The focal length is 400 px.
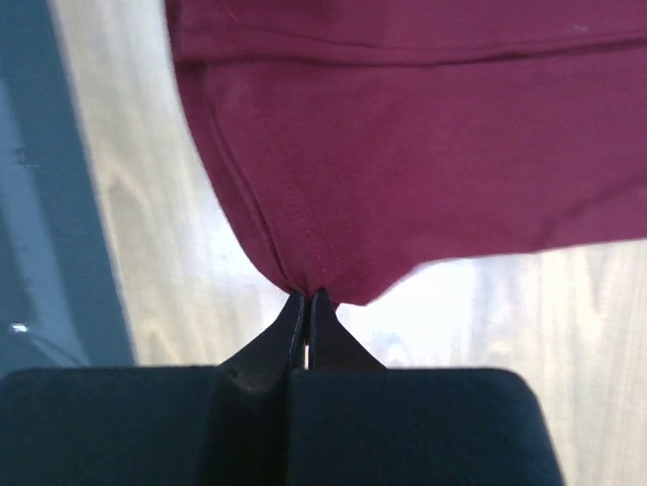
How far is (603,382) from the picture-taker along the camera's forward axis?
281 millimetres

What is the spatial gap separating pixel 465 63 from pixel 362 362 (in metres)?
0.20

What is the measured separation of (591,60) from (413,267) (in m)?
0.15

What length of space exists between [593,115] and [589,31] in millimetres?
42

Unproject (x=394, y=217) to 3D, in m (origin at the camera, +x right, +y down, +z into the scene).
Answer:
(0.041, -0.017, 0.239)

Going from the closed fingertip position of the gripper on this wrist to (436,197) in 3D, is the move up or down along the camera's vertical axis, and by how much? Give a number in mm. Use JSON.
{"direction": "up", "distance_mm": 47}

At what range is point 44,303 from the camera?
0.27m

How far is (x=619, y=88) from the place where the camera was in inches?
8.31

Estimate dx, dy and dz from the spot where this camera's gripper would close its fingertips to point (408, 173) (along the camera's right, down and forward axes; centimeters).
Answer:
(5.3, -6.1, 8.2)

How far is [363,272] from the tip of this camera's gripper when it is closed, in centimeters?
10.4

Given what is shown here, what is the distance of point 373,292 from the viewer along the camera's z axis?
0.854 ft

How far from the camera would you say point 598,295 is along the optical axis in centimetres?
26.1

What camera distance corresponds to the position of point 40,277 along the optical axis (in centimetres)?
26.8

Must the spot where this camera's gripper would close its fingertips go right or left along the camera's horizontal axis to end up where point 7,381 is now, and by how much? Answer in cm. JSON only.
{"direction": "left", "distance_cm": 2.2}

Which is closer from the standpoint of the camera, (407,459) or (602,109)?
(407,459)

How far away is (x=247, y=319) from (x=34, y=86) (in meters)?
0.19

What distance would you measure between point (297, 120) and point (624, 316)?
249 mm

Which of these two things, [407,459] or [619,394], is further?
[619,394]

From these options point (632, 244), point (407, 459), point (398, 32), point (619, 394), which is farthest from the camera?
point (619, 394)

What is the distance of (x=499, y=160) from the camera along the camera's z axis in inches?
8.81

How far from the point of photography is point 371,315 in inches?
10.63

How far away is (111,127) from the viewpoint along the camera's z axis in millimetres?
239

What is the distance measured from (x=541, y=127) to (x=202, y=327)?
24.5 centimetres

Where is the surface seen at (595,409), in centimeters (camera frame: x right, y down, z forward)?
(19.7, 11.9, 28.7)

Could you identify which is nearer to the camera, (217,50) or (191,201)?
(217,50)

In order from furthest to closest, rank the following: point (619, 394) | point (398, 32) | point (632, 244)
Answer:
point (619, 394), point (632, 244), point (398, 32)

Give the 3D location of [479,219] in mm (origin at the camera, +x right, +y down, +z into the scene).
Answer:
(92, -16, 237)
